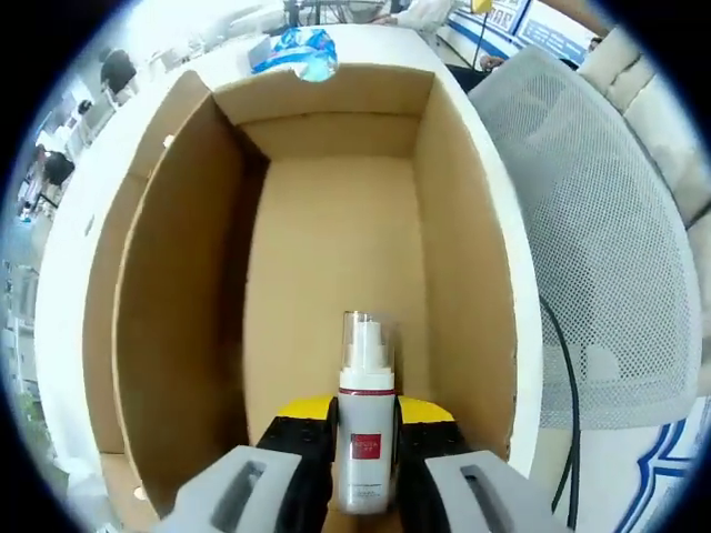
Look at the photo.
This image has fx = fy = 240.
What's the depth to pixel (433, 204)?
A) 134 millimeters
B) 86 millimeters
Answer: A)
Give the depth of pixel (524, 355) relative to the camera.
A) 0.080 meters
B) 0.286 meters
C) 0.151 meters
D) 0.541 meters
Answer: C)
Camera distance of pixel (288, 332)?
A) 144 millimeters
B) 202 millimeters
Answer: A)
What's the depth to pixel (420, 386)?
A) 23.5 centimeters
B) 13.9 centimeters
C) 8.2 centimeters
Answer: B)
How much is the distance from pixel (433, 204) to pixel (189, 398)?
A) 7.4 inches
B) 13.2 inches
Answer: A)
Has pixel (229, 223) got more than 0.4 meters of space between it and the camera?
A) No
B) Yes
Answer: A)
